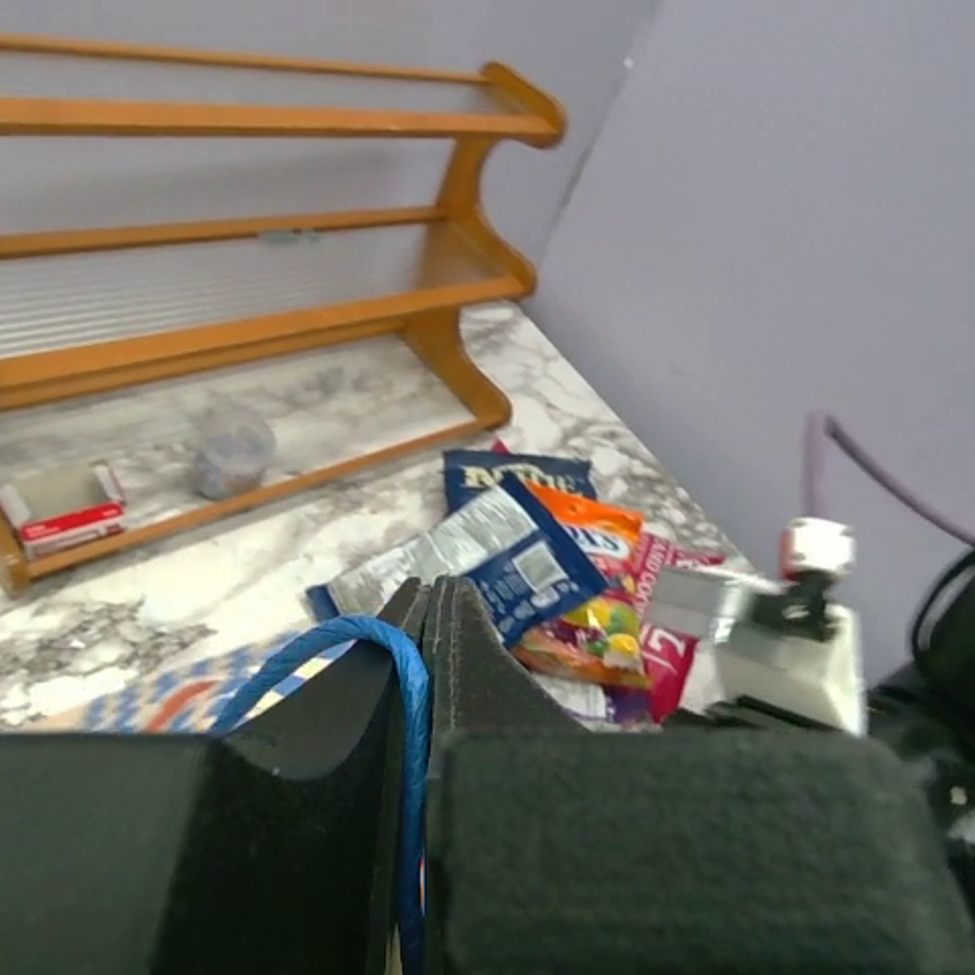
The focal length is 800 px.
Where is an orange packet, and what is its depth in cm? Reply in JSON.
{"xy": [594, 640], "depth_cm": 61.0}
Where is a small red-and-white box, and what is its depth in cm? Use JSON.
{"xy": [61, 508], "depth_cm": 57.6}
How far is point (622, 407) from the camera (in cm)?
100.5
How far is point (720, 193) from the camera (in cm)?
84.8
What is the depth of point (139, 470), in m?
0.645
